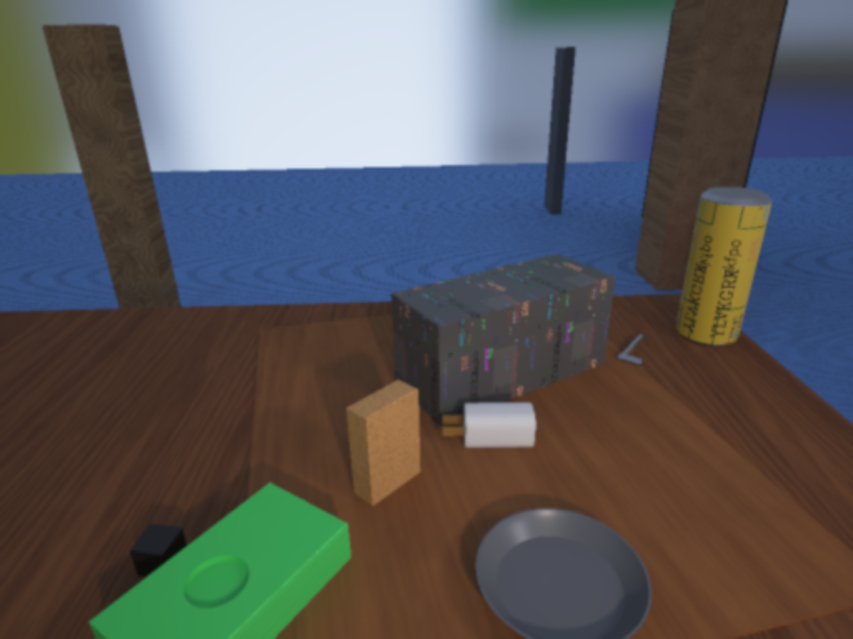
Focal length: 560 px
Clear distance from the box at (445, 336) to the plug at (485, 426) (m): 0.009
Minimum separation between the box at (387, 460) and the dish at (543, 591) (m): 0.069
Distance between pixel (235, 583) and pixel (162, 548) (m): 0.053
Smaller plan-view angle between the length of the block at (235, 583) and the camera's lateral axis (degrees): 57
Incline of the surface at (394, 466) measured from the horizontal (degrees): 90
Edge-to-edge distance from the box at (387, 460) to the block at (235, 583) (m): 0.035
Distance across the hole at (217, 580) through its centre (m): 0.029
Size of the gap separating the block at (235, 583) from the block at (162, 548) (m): 0.014
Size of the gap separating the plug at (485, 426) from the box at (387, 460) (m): 0.029
